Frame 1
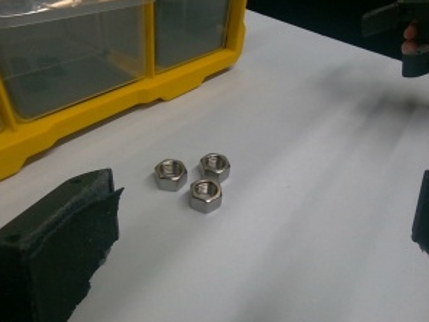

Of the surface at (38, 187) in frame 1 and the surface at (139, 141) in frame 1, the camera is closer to the surface at (38, 187) in frame 1.
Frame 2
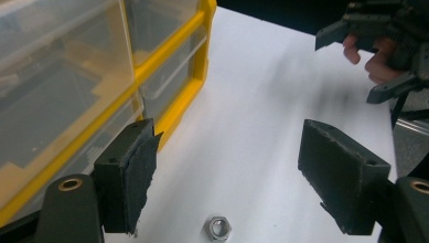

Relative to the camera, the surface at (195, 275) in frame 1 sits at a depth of 17.8 centimeters.
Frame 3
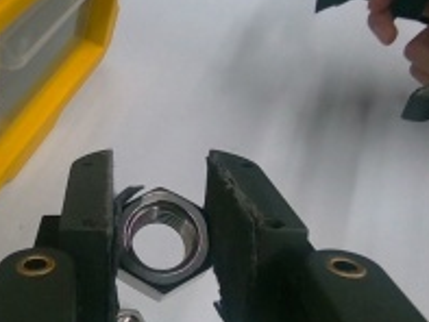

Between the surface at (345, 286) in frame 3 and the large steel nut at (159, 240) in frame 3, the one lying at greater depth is the large steel nut at (159, 240) in frame 3.
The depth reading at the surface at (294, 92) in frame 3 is 39.8 centimeters.
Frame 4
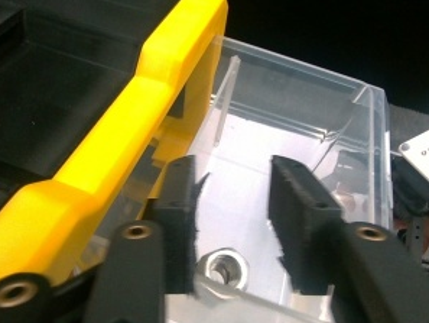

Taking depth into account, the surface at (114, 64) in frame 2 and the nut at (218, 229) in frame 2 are 17.2 centimeters apart.
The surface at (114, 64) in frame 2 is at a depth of 14.8 centimeters.
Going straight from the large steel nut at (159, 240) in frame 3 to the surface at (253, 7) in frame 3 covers 26.4 centimeters.
